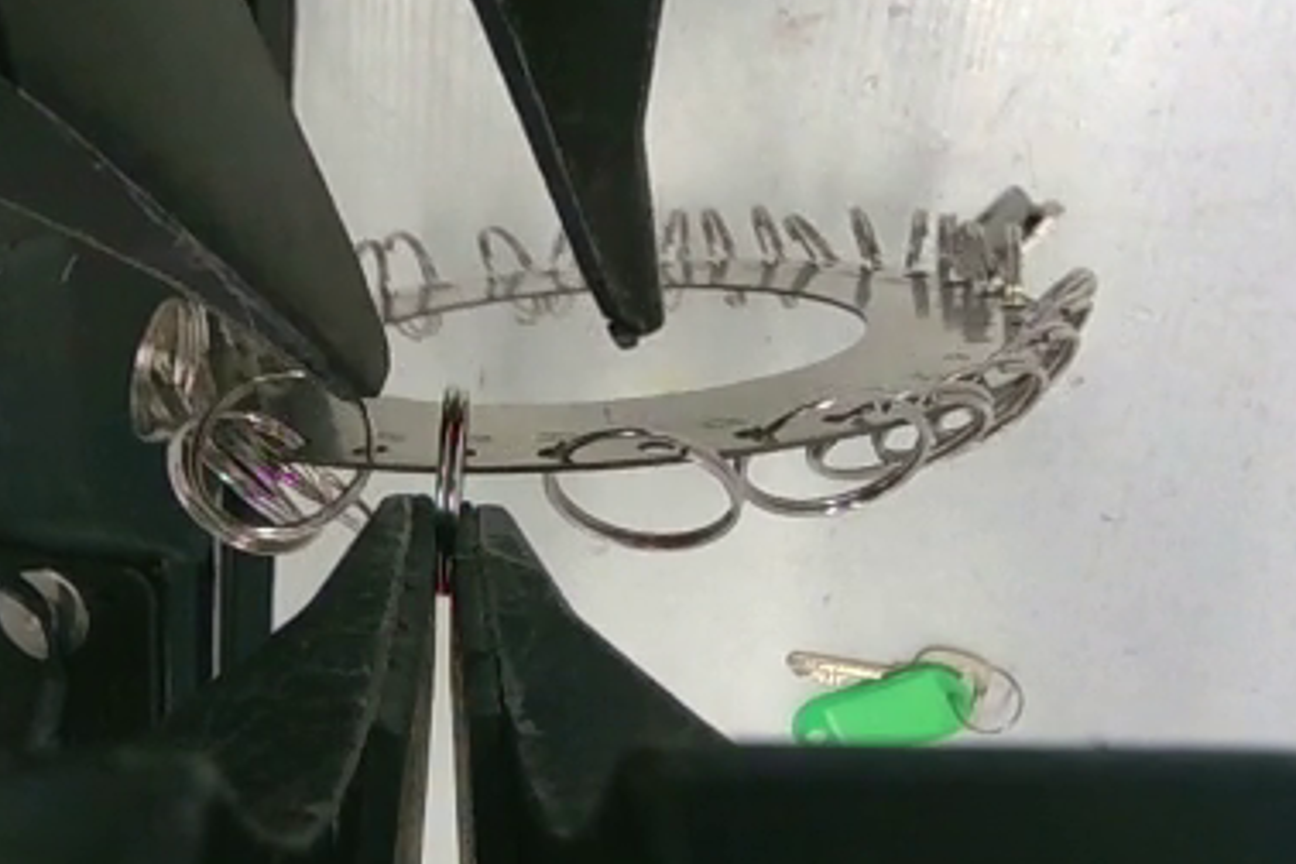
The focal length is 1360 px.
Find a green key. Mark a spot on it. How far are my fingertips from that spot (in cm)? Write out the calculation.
Where the fingertips would meet: pixel (442, 529), depth ≈ 14.9 cm
Green key: pixel (924, 704), depth ≈ 36.3 cm
Ahead = object depth − fingertip depth = 36.3 − 14.9 = 21.4 cm
Right of the fingertips ≈ 12.6 cm
Down from the fingertips ≈ 7.5 cm
Straight-line distance = √(ahead² + right² + down²) = √(21.4² + 12.6² + 7.5²) = 25.9 cm
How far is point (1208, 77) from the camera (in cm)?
31.1
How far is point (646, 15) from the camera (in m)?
0.107
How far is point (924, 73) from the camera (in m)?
0.322
